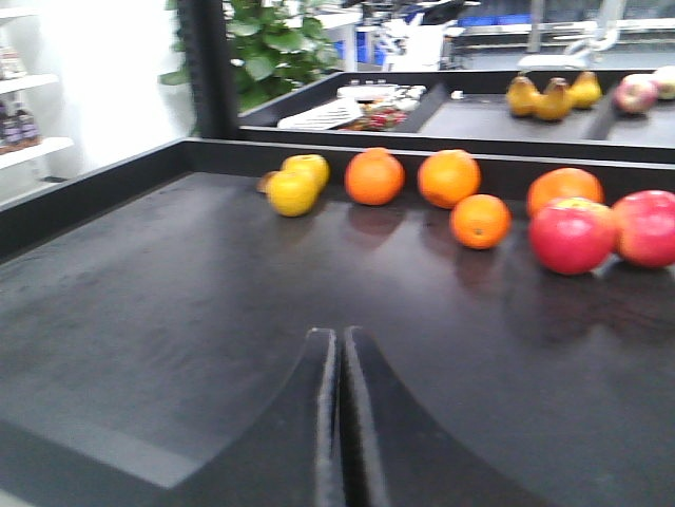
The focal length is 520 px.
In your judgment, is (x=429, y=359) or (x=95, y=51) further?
(x=95, y=51)

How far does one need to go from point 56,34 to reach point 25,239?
7.336 ft

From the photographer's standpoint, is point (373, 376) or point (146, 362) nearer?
point (373, 376)

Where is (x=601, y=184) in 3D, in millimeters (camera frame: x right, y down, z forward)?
(416, -86, 816)

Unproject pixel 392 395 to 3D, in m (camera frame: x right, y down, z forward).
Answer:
(0.010, 0.026, 0.088)

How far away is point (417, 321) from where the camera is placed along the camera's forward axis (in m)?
0.586

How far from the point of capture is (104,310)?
2.150ft

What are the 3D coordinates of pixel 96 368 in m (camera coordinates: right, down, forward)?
(-0.248, 0.135, 0.551)

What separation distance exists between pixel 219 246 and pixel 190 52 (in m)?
0.497

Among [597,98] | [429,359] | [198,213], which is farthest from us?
[597,98]

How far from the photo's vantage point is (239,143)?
108.1 centimetres

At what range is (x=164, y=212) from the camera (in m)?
0.941

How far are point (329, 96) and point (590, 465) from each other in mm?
1466

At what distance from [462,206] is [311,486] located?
27.18 inches

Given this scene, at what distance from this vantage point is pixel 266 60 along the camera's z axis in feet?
8.035

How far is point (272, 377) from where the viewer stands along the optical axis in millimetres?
520

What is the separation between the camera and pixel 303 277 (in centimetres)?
69.6

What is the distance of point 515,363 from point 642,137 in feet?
2.808

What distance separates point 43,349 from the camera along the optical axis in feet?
1.928

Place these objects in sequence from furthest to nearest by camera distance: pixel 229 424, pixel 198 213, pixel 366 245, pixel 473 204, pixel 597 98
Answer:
pixel 597 98 > pixel 198 213 > pixel 366 245 > pixel 473 204 > pixel 229 424

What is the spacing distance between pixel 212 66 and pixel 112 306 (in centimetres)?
62.9

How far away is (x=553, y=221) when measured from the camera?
626 millimetres

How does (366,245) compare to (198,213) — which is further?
(198,213)
